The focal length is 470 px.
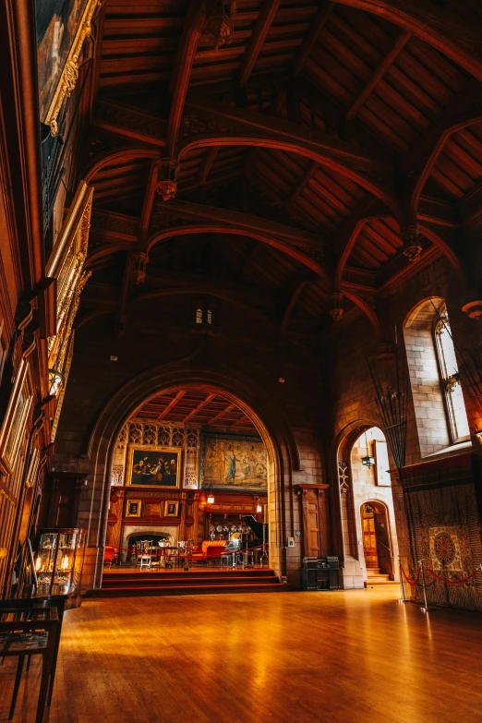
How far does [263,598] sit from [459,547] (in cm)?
419

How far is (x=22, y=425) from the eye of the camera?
5.02 m

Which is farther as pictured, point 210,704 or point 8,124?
point 210,704

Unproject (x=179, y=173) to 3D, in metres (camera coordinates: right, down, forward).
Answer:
(-1.34, -4.10, 10.14)

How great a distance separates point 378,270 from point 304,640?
363 inches

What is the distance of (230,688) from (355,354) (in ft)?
34.4

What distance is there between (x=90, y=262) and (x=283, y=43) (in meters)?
5.70

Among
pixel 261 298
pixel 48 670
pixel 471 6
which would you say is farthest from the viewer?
pixel 261 298

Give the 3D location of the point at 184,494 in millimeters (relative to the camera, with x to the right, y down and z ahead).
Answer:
(-2387, 5590, 19562)

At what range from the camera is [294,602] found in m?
9.35

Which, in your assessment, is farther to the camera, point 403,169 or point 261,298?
point 261,298

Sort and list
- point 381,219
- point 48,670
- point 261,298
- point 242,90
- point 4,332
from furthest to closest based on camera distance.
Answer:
point 261,298 → point 381,219 → point 242,90 → point 4,332 → point 48,670

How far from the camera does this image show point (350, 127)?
954cm

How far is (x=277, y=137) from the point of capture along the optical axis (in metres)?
8.20

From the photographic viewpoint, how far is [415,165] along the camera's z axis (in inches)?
353

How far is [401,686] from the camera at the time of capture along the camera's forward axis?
142 inches

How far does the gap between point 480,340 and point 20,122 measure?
28.9 ft

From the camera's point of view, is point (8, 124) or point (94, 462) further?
point (94, 462)

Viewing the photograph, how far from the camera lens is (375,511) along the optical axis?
16.7 meters

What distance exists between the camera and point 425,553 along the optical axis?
9.46 meters

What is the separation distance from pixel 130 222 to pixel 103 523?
23.2 ft

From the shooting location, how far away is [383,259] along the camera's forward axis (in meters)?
11.9

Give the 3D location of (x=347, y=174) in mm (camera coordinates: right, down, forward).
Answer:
(2020, -3550, 8812)
